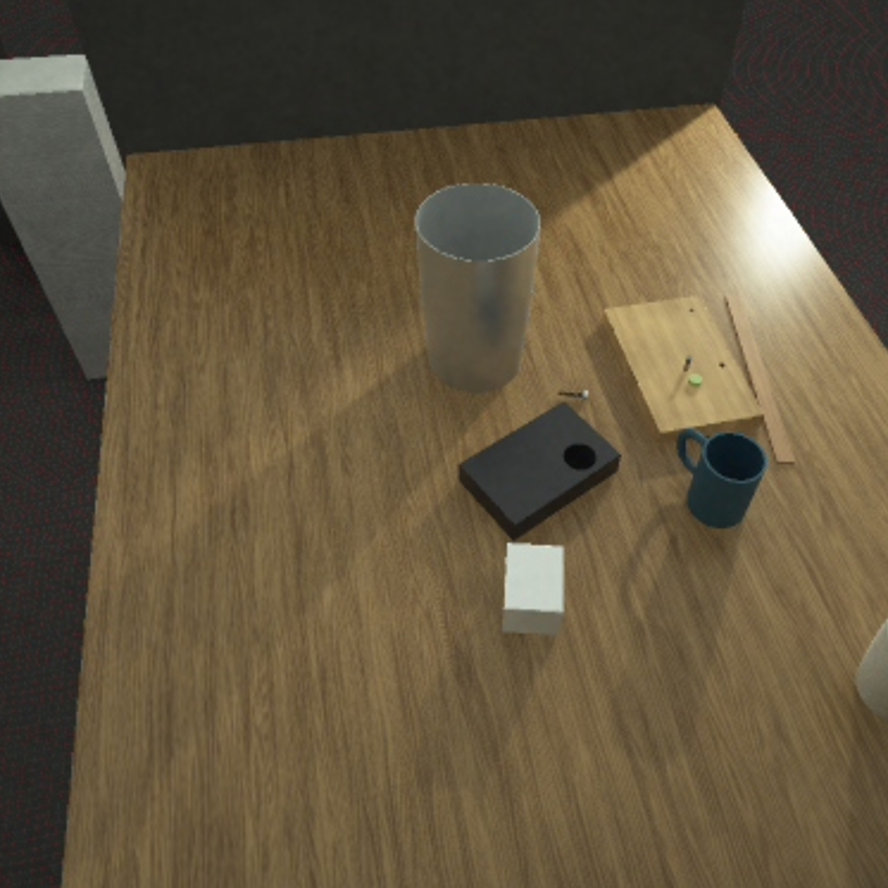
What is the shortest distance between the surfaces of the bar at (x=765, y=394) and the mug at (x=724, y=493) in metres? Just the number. 0.063
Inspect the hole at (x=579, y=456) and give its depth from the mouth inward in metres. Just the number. 0.029
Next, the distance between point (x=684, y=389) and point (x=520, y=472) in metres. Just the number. 0.239
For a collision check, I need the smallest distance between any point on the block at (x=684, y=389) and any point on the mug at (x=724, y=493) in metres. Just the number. 0.031
